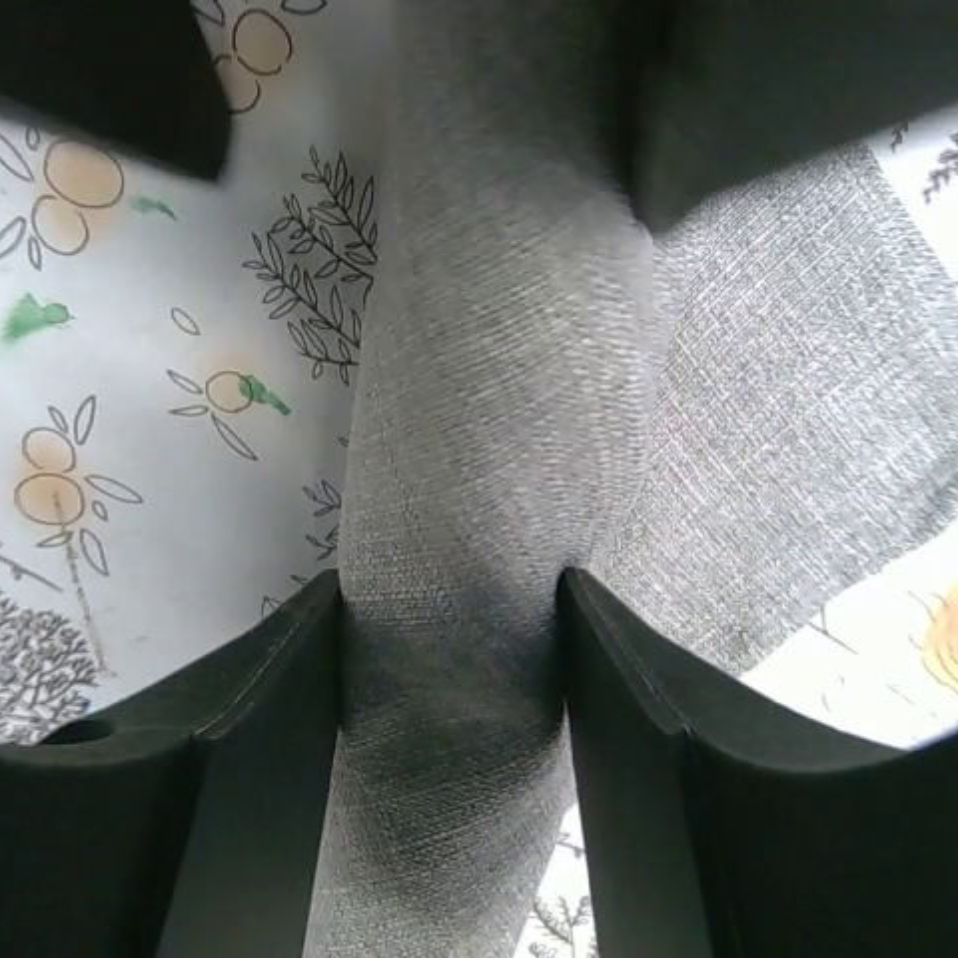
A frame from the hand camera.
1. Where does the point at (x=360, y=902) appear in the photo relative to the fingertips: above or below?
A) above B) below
B)
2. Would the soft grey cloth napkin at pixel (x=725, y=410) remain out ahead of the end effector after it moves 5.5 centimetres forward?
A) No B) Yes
A)
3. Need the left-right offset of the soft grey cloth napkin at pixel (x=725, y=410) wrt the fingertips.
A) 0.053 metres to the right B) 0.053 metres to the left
A)
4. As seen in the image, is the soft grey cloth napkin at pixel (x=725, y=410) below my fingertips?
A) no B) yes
A)
